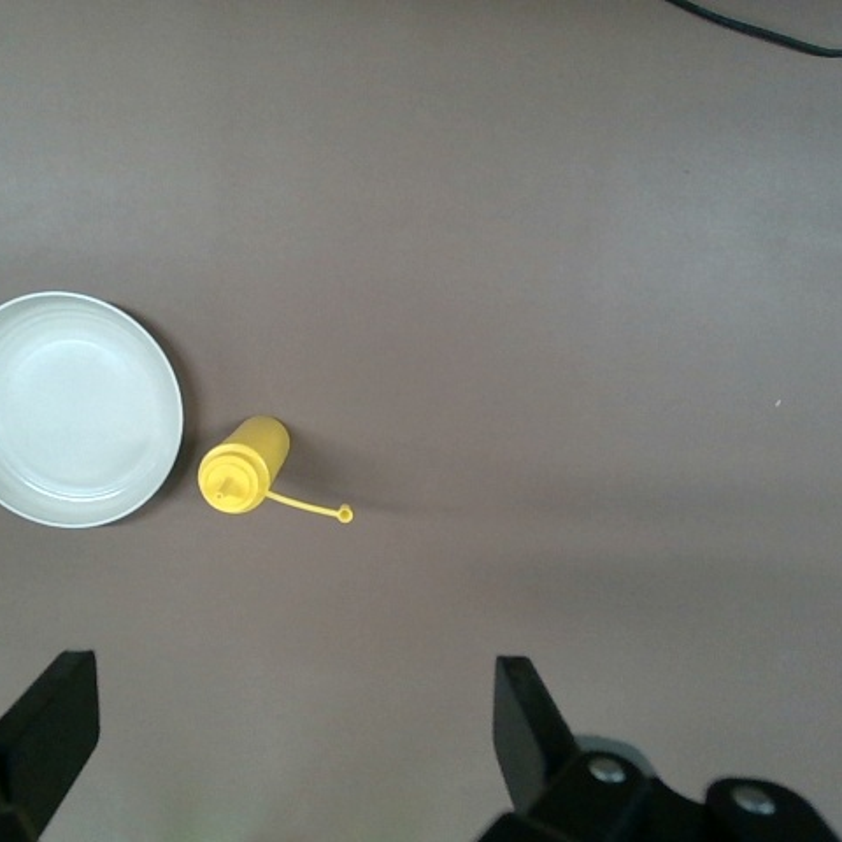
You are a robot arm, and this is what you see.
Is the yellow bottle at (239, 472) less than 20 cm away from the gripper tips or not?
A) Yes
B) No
B

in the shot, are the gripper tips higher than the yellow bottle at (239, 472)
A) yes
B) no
B

